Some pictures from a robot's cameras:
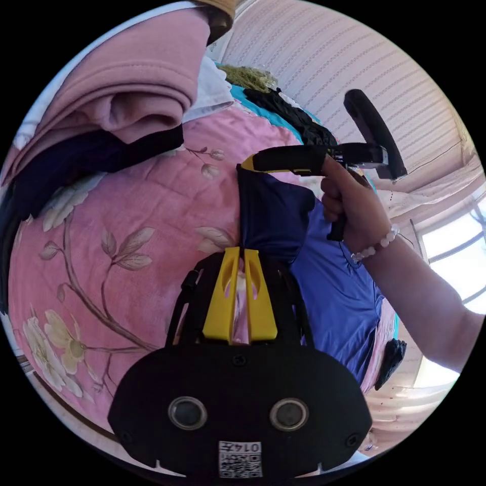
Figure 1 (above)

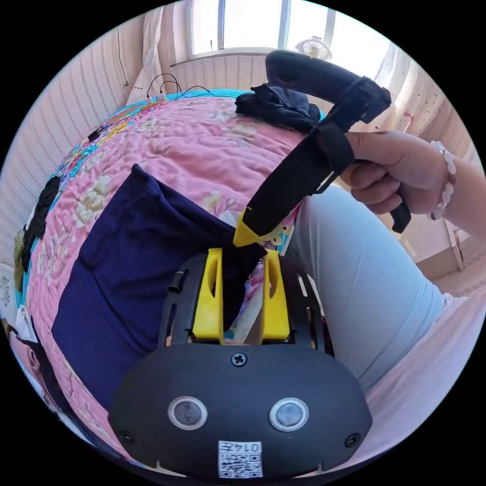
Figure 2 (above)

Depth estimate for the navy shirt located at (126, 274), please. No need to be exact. 18 centimetres
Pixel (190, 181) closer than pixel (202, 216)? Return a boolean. false
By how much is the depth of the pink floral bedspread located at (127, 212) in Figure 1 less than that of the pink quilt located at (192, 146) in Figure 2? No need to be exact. 15 centimetres
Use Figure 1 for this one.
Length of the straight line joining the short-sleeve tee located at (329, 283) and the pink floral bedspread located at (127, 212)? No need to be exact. 37 centimetres
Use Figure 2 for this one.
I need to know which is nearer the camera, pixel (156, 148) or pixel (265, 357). pixel (265, 357)
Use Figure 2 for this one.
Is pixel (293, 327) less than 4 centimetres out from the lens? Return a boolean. false
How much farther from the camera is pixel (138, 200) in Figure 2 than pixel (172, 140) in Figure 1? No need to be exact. 7 centimetres
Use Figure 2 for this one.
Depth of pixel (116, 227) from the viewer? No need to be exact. 20 centimetres
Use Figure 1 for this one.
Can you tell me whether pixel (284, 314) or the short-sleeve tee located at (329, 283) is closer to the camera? pixel (284, 314)
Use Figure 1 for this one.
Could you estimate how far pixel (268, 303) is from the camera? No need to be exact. 7 centimetres
